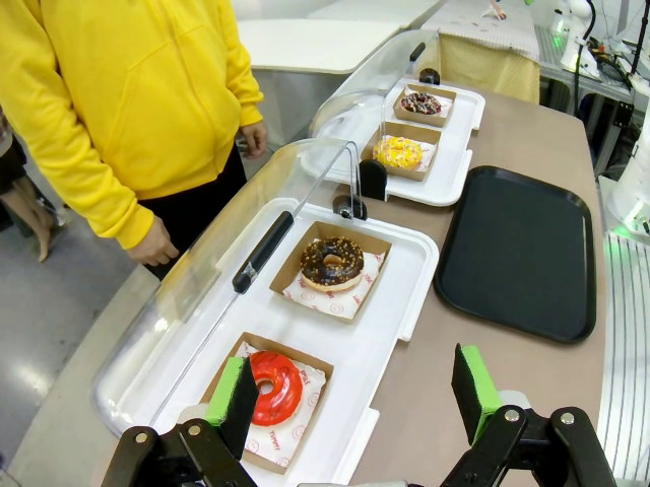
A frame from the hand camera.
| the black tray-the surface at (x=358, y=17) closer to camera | the black tray |
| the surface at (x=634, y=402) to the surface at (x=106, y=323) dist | 191.2cm |
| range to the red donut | 41.1cm |
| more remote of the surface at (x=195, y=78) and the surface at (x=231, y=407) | the surface at (x=195, y=78) |
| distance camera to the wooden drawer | not visible |
